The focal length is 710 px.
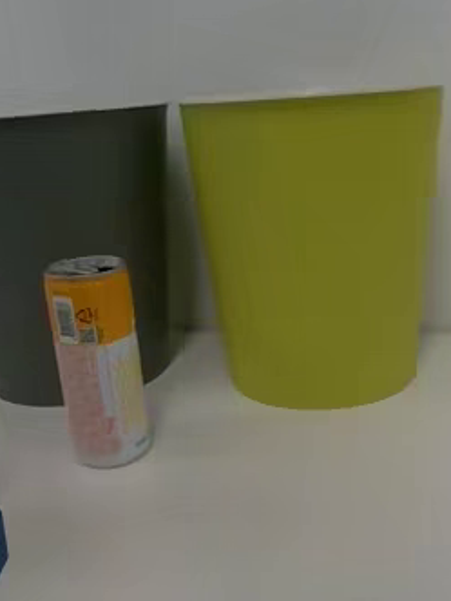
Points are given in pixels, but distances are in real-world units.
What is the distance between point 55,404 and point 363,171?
0.307 m

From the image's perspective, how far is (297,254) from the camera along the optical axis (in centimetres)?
50.0

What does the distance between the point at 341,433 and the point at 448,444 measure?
2.92 inches

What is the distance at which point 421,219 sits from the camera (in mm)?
530

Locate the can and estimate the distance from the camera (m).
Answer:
[100, 361], 0.451 m

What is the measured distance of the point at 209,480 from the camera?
17.83 inches

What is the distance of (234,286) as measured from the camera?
0.538 metres

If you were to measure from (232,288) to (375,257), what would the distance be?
0.362 ft

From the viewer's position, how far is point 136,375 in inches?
18.61

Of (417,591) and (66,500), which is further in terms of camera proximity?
(66,500)

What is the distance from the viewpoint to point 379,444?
0.480 metres

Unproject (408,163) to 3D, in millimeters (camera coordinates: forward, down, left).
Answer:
(497, -96, -129)

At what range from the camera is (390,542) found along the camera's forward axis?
377 mm

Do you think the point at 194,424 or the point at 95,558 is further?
the point at 194,424

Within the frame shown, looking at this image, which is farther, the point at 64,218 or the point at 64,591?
the point at 64,218

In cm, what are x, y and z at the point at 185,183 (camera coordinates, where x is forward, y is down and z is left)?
(68.6, -11.1, 3.8)

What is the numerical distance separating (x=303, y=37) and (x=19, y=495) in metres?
0.438

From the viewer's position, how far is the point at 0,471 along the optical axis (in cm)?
48.6
